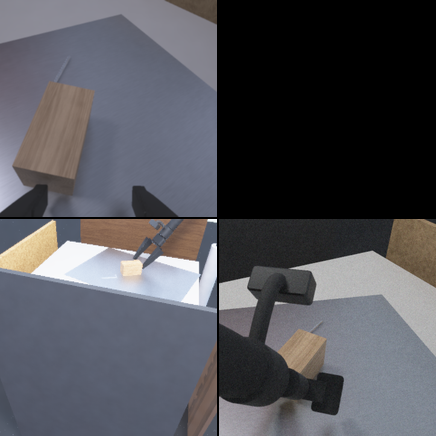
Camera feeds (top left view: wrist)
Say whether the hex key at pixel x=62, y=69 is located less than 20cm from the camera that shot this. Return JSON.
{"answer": false}
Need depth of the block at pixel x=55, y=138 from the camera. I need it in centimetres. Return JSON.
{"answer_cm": 16.3}
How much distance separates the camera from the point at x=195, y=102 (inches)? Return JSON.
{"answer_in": 11.5}
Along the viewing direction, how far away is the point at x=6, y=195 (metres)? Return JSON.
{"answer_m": 0.177}
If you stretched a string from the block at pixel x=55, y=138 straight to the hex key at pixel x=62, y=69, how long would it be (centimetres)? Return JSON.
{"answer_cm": 14.6}
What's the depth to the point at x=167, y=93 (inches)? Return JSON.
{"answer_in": 11.6}
